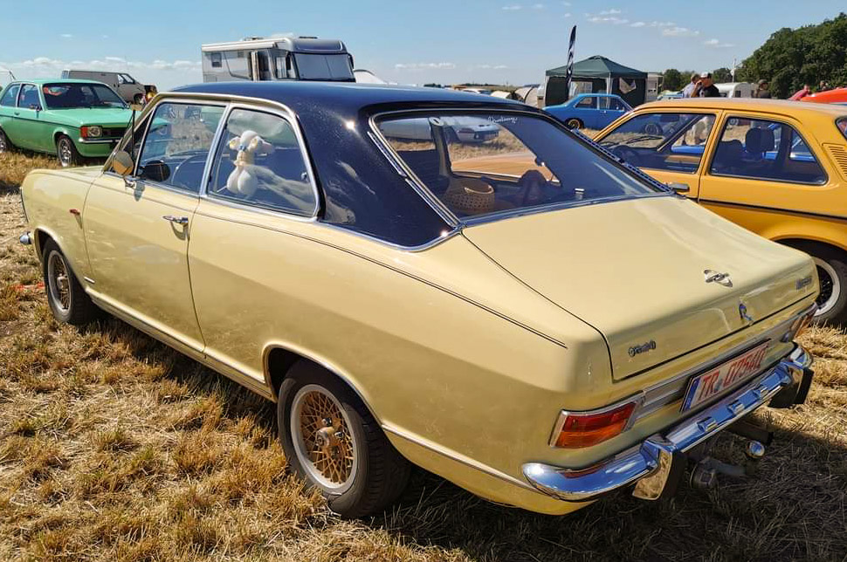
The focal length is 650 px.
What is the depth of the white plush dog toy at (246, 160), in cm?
278.7
